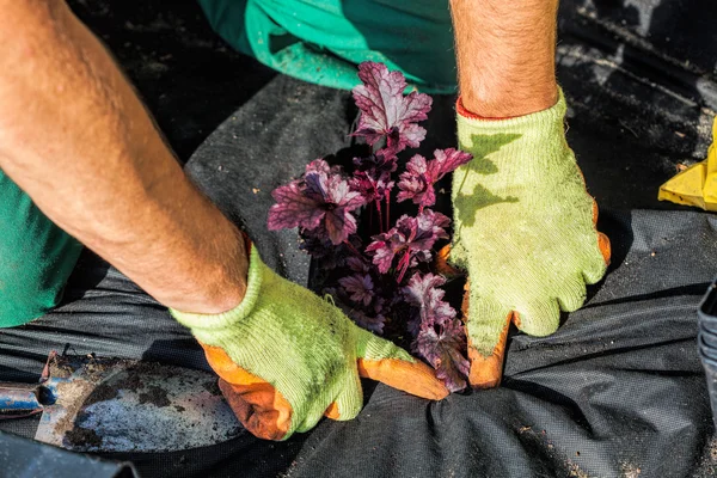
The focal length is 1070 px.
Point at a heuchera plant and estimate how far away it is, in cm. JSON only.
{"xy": [396, 244], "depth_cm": 81.1}
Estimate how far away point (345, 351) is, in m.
0.824
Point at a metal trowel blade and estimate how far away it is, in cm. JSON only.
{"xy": [133, 408], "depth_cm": 84.4}
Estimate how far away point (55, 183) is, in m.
0.660
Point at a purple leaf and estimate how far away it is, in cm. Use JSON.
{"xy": [317, 203], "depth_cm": 78.9}
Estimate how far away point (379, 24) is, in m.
1.076
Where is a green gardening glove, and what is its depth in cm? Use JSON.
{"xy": [521, 231], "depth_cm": 87.0}
